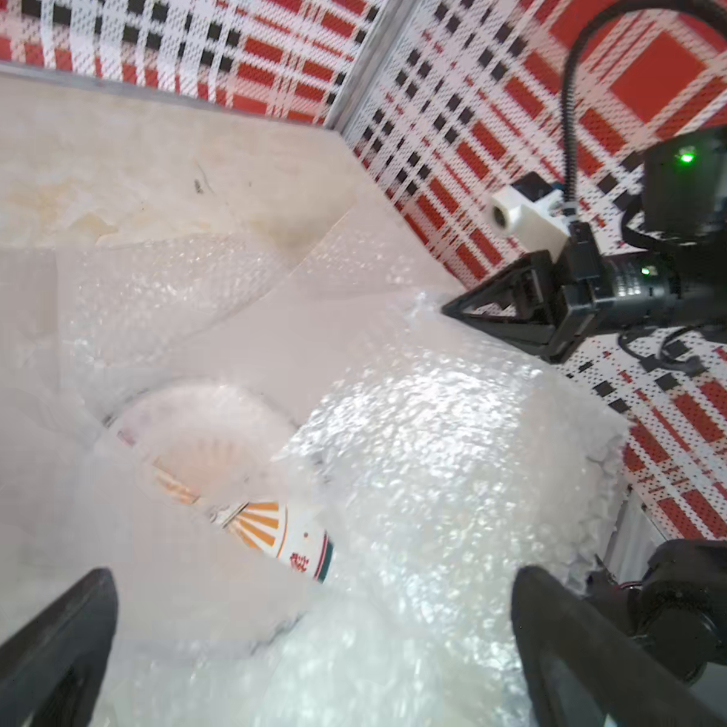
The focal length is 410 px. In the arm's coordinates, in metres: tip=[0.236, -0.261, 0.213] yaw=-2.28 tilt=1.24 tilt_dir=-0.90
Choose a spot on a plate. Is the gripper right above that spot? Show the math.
Plate: pixel (292, 541)
Going straight down, the gripper lands at: (139, 677)
Error right in the image ≈ 0.087 m
Error up in the image ≈ 0.081 m
Image right, in the arm's axes = (cos(yaw), sin(yaw)) = (cos(-2.28), sin(-2.28)) = (-0.651, -0.759)
Image up, in the arm's axes = (-sin(yaw), cos(yaw)) = (0.759, -0.651)
Move = error right × image right + error up × image up = 0.087 × (-0.651, -0.759) + 0.081 × (0.759, -0.651) = (0.005, -0.119) m
New position = tip + move = (0.236, -0.261) + (0.005, -0.119) = (0.241, -0.380) m
Length of the move = √(0.005² + (-0.119)²) = 0.119 m
Lined up (within 0.02 m)? 0.119 ≥ 0.02, so no
